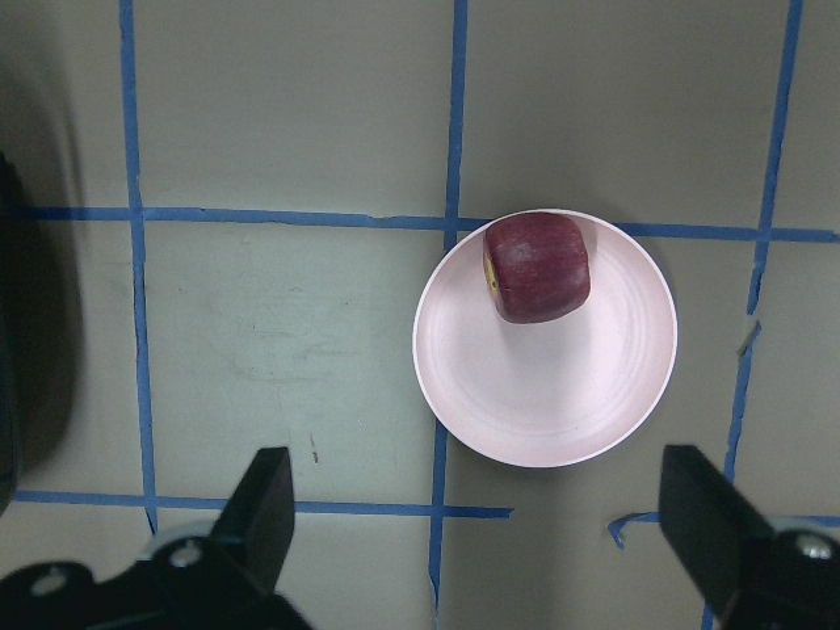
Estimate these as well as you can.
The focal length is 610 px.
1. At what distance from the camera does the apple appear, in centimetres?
About 39.5 cm.
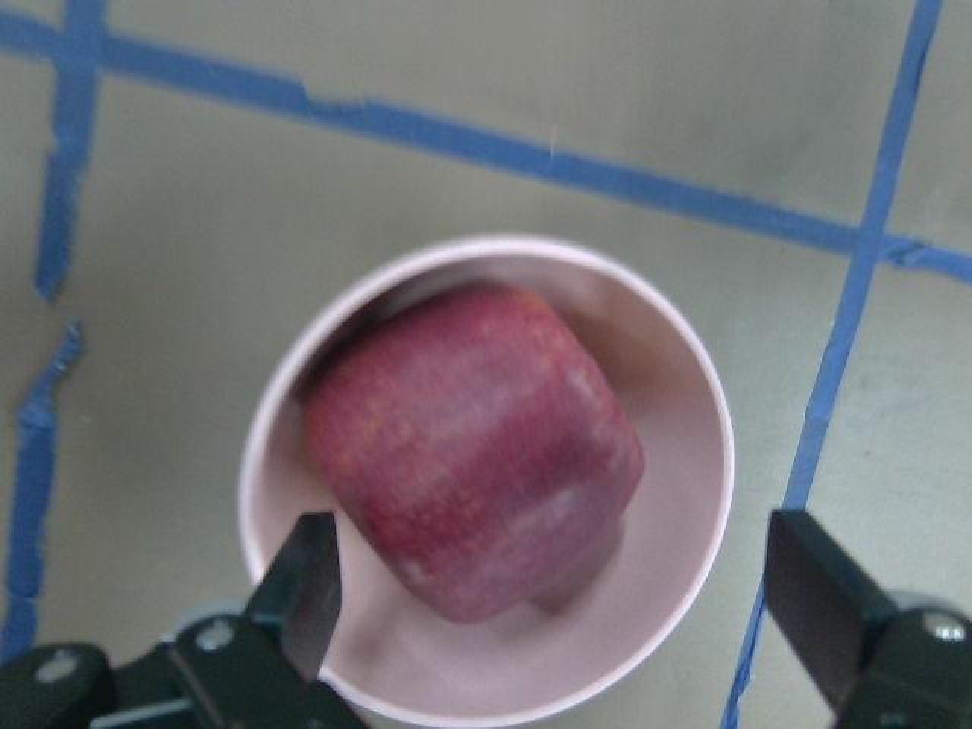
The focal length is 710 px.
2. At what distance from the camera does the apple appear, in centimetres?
About 15.1 cm.
